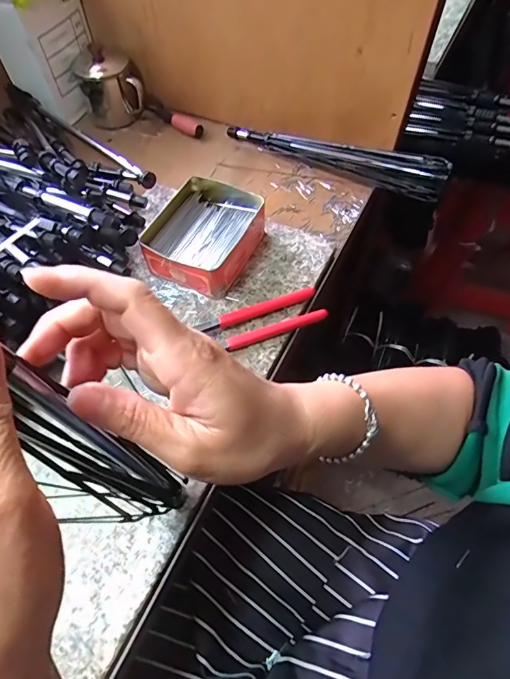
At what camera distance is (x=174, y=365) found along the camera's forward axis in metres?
0.175

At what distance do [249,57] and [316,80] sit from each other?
94mm

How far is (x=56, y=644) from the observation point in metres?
0.305

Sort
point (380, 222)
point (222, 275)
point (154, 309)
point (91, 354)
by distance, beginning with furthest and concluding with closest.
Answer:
1. point (380, 222)
2. point (222, 275)
3. point (91, 354)
4. point (154, 309)

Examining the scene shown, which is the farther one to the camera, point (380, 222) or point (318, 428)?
point (380, 222)

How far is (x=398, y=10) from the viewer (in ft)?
1.406

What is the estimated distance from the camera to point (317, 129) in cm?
60.7

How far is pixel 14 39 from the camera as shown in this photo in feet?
1.787

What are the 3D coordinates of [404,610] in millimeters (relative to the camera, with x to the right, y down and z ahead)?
(120, 218, 337)

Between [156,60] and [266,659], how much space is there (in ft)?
2.551

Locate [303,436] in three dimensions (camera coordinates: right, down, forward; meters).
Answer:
(0.024, 0.049, 0.211)

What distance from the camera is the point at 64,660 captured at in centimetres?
30.0

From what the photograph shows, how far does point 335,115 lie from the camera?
1.889 feet

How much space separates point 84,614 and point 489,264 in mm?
1518

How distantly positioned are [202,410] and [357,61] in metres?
0.493

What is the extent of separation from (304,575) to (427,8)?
58.8 cm

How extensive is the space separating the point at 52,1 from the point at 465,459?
0.714 metres

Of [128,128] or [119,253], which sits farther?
[128,128]

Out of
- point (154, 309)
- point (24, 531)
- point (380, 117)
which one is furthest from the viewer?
point (380, 117)

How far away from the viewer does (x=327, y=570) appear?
1.445 feet

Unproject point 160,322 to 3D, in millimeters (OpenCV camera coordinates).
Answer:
(-39, -7, 175)

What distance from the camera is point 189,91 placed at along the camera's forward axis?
631mm

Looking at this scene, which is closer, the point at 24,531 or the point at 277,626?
the point at 24,531
